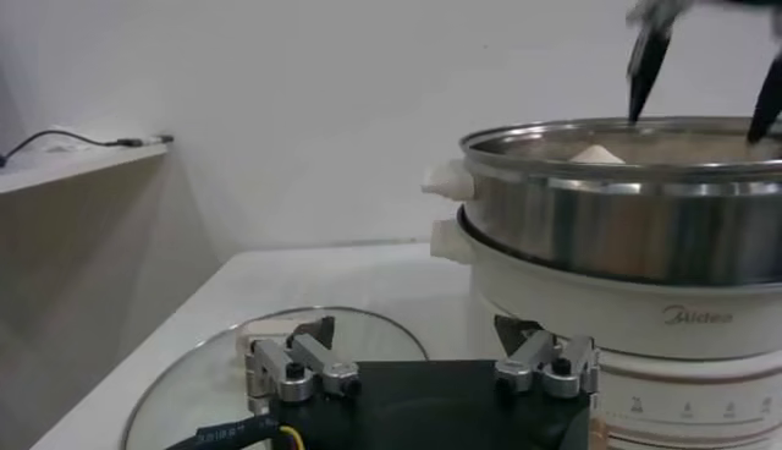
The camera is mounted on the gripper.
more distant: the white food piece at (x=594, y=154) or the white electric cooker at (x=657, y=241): white food piece
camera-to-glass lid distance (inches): 15.9
